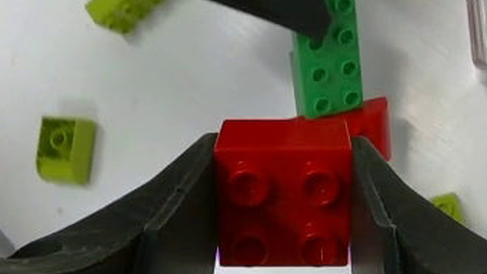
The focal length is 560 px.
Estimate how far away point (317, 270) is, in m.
0.348
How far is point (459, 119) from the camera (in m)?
0.341
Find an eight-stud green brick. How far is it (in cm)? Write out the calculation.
Pixel: (324, 66)
Endpoints: (292, 54), (359, 49)
Apparent size = √((359 − 292)² + (54 − 49)²) = 67 px
Physical size ≈ 3.3 cm
Distance from the camera = focal length × physical size / apparent size = 560 × 3.3 / 67 = 27.6 cm
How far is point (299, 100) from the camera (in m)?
0.288
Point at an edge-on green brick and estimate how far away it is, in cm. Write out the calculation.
Pixel: (67, 137)
Endpoints: (60, 182), (69, 119)
Apparent size = √((69 − 60)² + (182 − 119)²) = 64 px
Physical size ≈ 4.5 cm
Distance from the camera = focal length × physical size / apparent size = 560 × 4.5 / 64 = 39.4 cm
